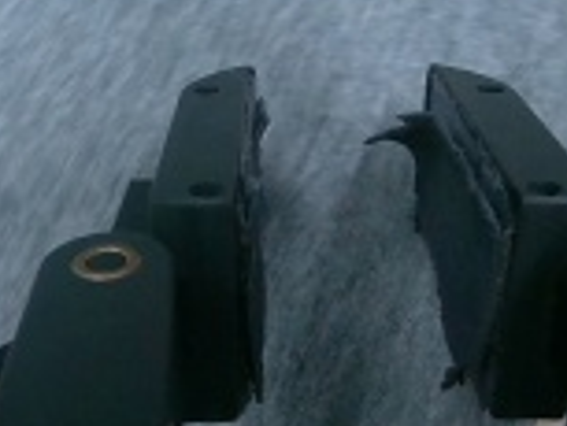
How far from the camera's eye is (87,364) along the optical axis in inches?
2.53

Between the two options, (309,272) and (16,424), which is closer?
(16,424)

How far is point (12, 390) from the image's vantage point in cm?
6.2

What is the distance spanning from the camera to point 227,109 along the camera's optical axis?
0.101 meters

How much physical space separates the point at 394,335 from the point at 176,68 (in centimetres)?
7.0

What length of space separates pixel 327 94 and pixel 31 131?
0.191ft

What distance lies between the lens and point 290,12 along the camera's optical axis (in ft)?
0.535

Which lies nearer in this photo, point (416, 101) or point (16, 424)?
point (16, 424)

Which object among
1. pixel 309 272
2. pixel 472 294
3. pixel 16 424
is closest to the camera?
pixel 16 424

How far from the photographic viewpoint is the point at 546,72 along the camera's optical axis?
0.520 feet

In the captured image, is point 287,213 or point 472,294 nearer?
point 472,294

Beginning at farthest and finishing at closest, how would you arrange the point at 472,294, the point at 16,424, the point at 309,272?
the point at 309,272, the point at 472,294, the point at 16,424

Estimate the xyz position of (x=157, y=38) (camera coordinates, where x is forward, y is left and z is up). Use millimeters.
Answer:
(164, 26, 36)

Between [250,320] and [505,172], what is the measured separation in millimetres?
32

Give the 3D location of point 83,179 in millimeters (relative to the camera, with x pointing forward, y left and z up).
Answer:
(153, 38, 7)

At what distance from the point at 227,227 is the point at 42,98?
9.0cm

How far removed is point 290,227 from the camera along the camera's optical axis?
0.472 ft

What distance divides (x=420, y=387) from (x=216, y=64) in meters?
0.075

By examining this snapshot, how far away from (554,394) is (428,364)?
0.147 feet

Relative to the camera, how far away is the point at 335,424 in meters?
0.129

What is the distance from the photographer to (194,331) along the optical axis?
0.290 feet

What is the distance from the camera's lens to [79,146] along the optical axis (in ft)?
0.511

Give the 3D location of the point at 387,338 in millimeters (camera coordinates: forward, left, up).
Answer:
(133, -17, -20)
